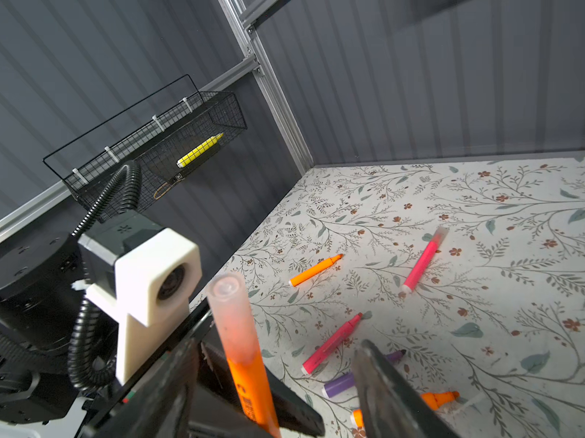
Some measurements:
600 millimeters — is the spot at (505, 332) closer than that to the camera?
yes
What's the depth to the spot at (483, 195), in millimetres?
468 millimeters
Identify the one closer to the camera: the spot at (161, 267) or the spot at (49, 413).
the spot at (161, 267)
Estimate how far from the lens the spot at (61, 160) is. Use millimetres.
469 millimeters
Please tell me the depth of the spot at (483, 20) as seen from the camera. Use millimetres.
431 millimeters
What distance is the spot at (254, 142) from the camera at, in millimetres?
779 millimeters
